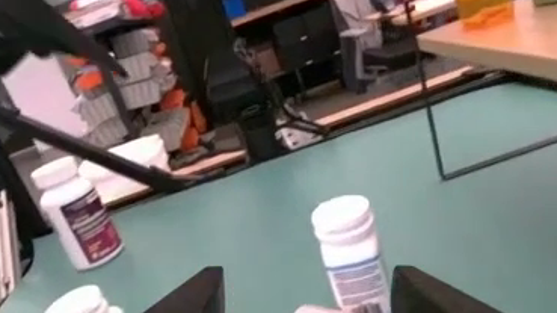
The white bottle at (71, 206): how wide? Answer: 6.2 cm wide.
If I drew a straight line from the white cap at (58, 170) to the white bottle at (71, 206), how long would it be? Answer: Straight line: 4.3 cm.
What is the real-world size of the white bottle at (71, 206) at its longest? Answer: Roughly 13.0 cm at its longest.
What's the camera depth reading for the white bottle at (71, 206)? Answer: Somewhere near 55.2 cm.
